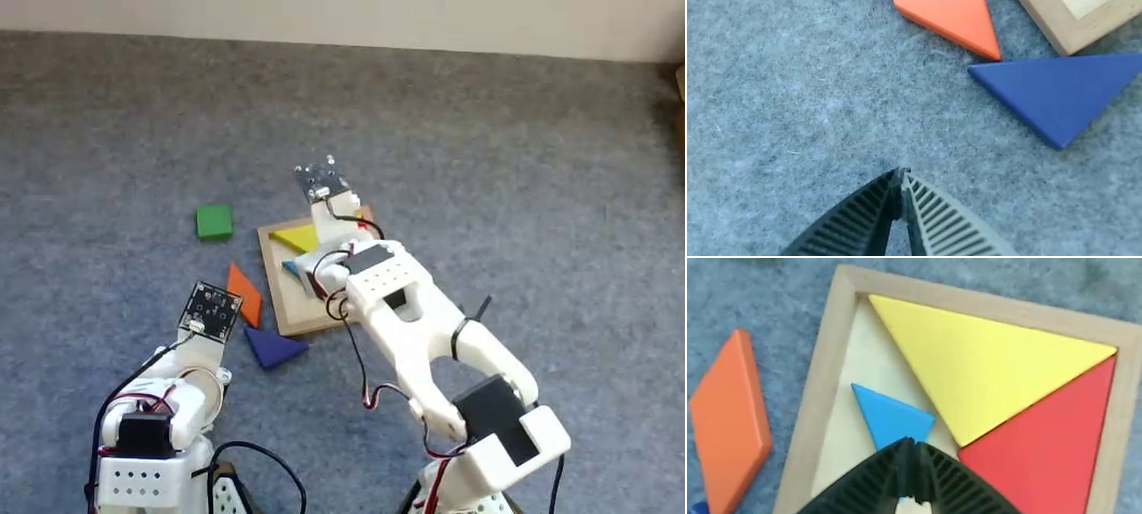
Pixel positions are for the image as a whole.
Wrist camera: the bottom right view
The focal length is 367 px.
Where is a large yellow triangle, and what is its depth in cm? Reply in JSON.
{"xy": [985, 369], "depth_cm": 13.8}
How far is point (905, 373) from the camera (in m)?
0.15
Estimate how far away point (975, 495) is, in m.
0.10
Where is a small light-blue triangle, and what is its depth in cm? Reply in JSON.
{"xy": [892, 418], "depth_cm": 14.0}
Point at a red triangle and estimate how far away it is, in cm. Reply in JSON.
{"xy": [1043, 454], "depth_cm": 13.4}
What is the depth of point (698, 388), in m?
0.14
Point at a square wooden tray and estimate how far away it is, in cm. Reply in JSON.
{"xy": [976, 299], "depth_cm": 14.1}
